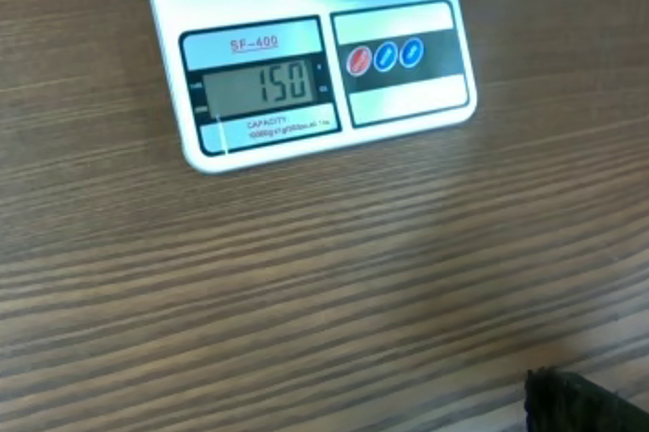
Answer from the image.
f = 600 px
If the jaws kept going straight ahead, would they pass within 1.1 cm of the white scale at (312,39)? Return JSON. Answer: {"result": false}
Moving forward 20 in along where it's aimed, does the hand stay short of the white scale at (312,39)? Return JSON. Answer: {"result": false}
